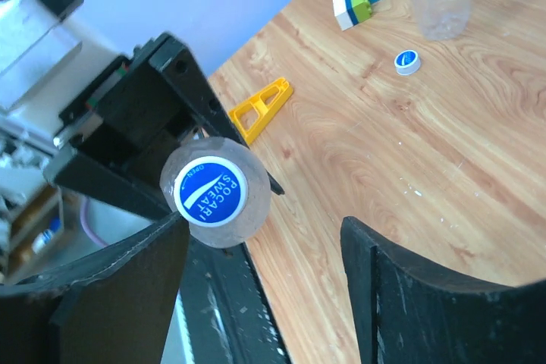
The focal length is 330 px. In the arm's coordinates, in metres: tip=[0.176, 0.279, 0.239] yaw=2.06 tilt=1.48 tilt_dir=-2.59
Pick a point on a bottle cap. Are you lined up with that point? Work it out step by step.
Bottle cap: at (211, 186)
Going straight down, the gripper lands at: (263, 219)
Offset right in the picture: about -0.003 m
Offset up in the picture: about 0.001 m
Picture right, in the arm's axes = (cos(yaw), sin(yaw)) = (cos(2.06), sin(2.06)) = (-0.470, 0.883)
Picture up, in the arm's axes = (-sin(yaw), cos(yaw)) = (-0.883, -0.470)
Move = offset right * picture right + offset up * picture up = -0.003 * (-0.470, 0.883) + 0.001 * (-0.883, -0.470) = (0.001, -0.003) m
Goal = tip + move = (0.176, 0.279) + (0.001, -0.003) = (0.177, 0.276) m
Length of the move = sqrt(0.001^2 + (-0.003)^2) = 0.003 m
Lined up (within 0.02 m)? 0.003 < 0.02, so yes
